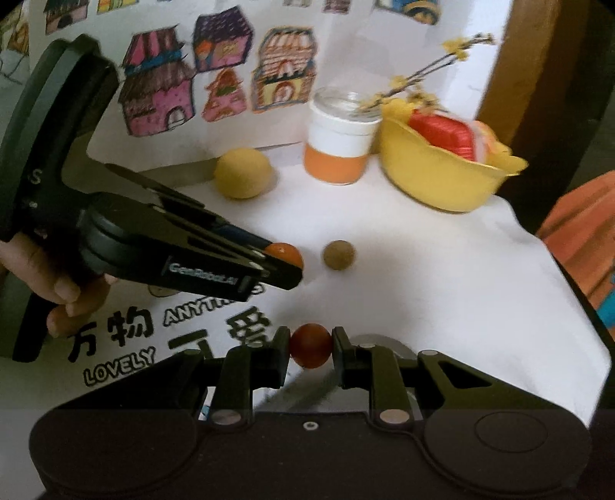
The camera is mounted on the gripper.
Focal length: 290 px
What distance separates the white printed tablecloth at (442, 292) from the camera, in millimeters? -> 265 millimeters
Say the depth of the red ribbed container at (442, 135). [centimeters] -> 29.6 centimeters
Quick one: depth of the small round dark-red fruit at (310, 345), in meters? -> 0.135 meters
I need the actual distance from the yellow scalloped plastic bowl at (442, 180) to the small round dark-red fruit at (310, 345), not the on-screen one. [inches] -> 10.3 inches
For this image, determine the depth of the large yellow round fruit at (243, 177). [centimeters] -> 28.3 centimeters
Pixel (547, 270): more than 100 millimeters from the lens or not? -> yes
